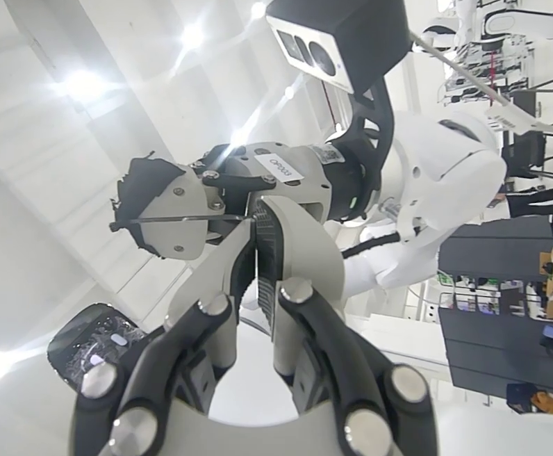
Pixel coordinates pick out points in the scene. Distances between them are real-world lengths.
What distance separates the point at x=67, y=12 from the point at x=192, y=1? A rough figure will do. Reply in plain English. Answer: A string stretched from the point at x=67, y=12 to the point at x=192, y=1 would measure 1.8 meters.
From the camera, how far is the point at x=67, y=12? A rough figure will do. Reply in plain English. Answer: In this image, the depth of the point at x=67, y=12 is roughly 2.8 meters.
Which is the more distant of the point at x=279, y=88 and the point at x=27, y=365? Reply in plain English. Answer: In this photo, of the point at x=279, y=88 and the point at x=27, y=365, the more distant one is the point at x=279, y=88.
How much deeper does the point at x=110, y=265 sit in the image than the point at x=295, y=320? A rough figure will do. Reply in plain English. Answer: Relative to the point at x=295, y=320, the point at x=110, y=265 is further back by 2.9 meters.
